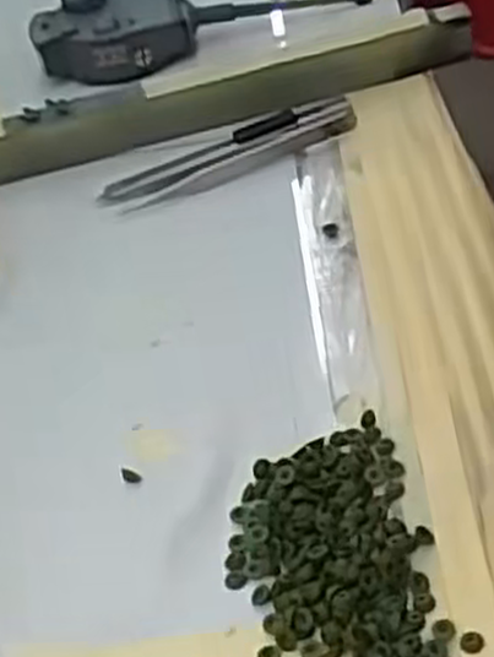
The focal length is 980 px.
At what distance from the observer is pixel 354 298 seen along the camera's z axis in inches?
15.99

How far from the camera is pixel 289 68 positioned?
0.513 metres

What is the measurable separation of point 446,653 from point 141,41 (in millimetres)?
394

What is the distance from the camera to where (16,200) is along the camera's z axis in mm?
498

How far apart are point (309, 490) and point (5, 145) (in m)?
0.269

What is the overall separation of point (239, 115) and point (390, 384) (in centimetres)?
21.4

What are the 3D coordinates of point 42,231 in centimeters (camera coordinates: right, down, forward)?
(-9.2, -4.2, 47.5)

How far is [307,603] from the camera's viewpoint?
0.965 feet

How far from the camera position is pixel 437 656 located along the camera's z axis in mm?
275

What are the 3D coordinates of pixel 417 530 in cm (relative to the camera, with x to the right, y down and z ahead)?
(5.5, 6.5, 30.8)

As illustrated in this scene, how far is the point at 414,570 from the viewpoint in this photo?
11.82 inches

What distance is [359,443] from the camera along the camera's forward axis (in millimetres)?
344

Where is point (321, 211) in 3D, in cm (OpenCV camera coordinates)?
(3.5, -5.2, 46.0)

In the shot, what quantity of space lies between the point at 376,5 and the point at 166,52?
132 millimetres

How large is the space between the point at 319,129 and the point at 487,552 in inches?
10.36

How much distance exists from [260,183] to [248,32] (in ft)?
0.508

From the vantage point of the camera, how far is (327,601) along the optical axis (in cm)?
29.2

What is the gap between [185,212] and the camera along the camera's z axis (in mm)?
486
